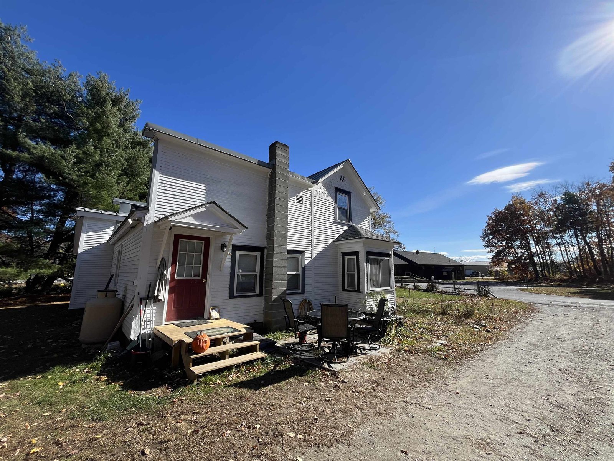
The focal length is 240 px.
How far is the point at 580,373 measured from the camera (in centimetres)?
520

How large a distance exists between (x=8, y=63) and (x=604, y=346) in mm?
34337

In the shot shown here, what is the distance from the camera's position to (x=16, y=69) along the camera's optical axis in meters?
16.7

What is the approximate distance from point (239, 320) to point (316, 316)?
113 inches

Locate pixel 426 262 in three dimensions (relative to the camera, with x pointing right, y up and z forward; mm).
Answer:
(20816, -5580, 41281)

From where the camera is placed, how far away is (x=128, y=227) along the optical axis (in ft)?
25.8

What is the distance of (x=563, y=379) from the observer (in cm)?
491

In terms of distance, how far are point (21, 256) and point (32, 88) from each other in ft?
39.4

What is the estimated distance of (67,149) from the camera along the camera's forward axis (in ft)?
53.1

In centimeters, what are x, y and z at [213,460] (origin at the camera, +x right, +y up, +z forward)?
(-106, -259, 268)

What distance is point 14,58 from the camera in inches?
659

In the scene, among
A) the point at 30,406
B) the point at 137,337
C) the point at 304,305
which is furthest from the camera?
the point at 304,305

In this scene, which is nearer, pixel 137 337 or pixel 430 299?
pixel 137 337

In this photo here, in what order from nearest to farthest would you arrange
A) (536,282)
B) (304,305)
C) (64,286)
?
(304,305)
(64,286)
(536,282)

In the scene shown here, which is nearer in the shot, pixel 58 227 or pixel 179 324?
pixel 179 324

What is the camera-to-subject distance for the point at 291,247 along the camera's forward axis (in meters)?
9.85

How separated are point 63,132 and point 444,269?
53.5 meters

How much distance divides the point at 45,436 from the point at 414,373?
6.13 m

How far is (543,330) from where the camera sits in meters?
8.89

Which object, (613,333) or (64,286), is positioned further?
(64,286)

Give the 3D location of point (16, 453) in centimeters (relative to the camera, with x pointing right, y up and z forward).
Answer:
(-343, -262, 280)

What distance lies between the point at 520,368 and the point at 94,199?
76.1 feet

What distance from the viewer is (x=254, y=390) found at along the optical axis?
4340mm
